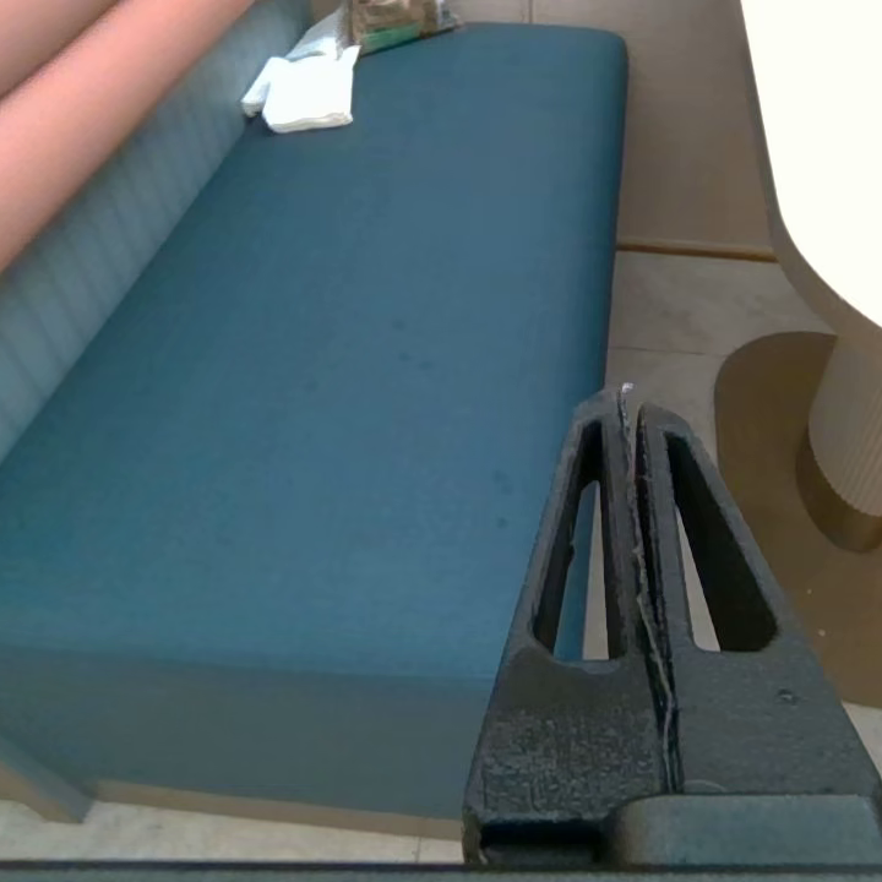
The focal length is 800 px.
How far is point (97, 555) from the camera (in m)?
0.643
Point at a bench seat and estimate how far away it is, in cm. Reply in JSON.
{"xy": [353, 369], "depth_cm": 79.0}
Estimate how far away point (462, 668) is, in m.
0.589
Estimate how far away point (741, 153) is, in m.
1.587
